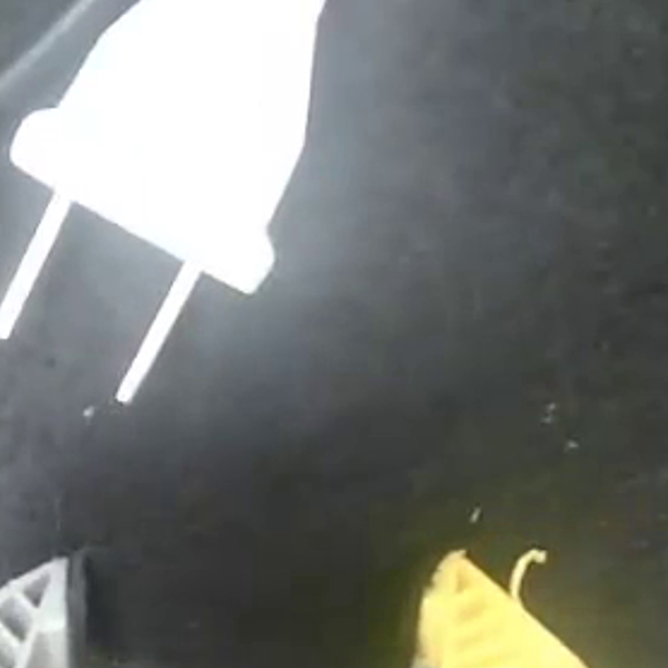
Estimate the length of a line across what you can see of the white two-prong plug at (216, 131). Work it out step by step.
Actual span: about 2.0 cm
Edge pixels: (66, 89), (298, 154)
Apparent span = sqrt((298 - 66)^2 + (154 - 89)^2) = 241 px
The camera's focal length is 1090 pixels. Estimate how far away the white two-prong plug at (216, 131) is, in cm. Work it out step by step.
Depth = focal length * actual span / apparent span = 1090 * 2.0 / 241 = 9.0 cm
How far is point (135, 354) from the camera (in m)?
0.107
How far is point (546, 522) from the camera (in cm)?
11.5
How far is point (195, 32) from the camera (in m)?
0.086
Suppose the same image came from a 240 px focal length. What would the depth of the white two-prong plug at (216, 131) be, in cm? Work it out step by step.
Depth = focal length * actual span / apparent span = 240 * 2.0 / 241 = 2.0 cm
